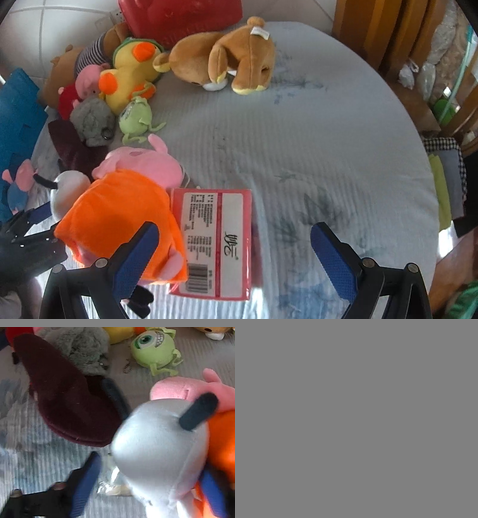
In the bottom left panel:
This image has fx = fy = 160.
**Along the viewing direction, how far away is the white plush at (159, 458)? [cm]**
around 7.9 cm

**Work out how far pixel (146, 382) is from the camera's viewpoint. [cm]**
around 23.2 cm

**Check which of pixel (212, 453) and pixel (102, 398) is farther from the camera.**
pixel (102, 398)

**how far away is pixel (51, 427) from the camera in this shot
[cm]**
around 17.2 cm

